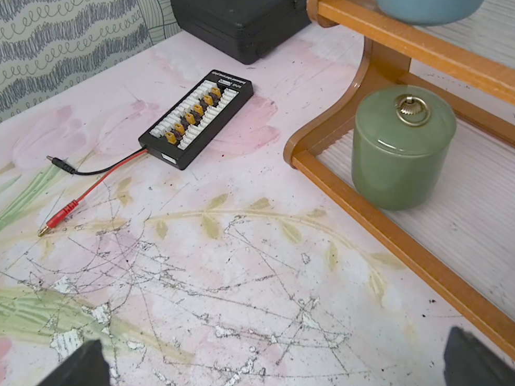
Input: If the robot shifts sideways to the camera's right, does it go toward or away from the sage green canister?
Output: Toward
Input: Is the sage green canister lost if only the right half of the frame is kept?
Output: No
